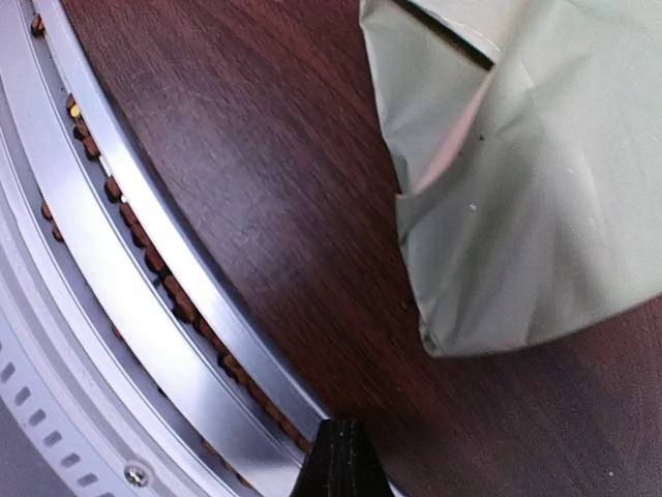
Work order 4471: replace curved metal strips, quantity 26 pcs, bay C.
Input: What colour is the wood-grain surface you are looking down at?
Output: It is a dark reddish brown.
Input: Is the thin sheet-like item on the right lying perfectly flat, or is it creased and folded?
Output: Creased and folded
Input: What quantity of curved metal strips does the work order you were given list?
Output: 26 pcs
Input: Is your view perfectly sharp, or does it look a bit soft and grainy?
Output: It looks a bit soft and grainy.
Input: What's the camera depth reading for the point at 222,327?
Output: 0.10 m
